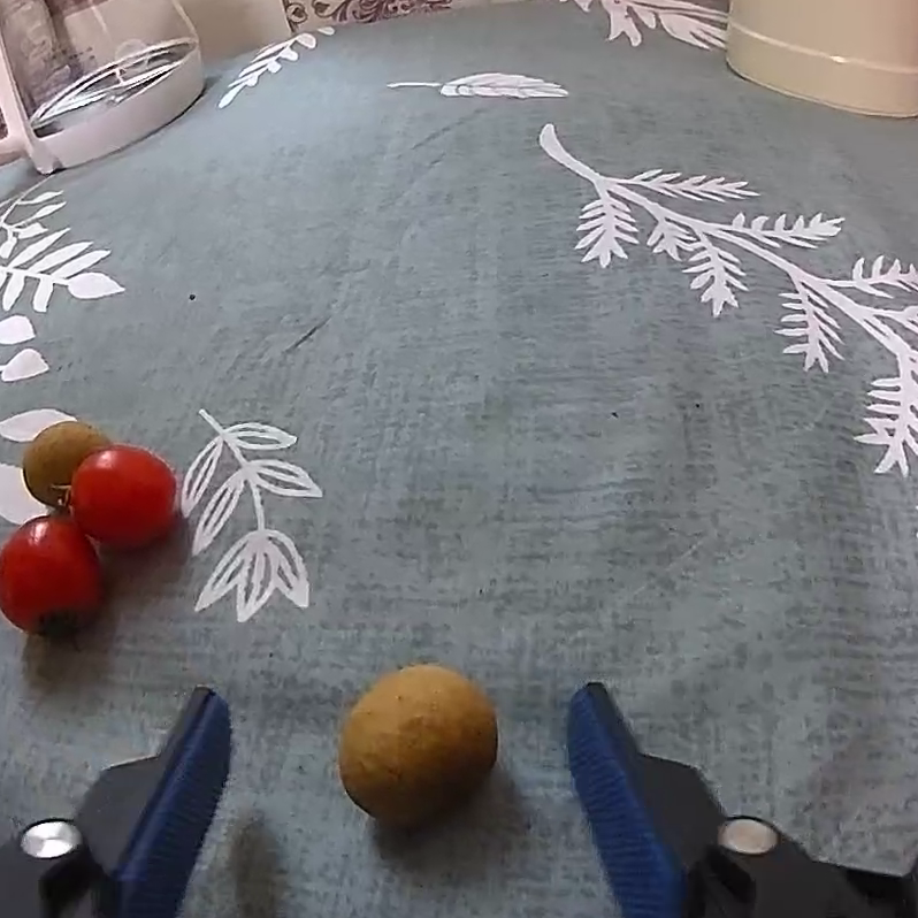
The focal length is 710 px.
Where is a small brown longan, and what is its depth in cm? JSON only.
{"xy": [420, 740], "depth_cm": 11.0}
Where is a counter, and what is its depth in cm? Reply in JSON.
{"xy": [429, 358], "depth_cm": 19.5}
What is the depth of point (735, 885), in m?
0.07
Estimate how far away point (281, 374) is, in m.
0.21
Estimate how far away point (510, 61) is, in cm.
34.4
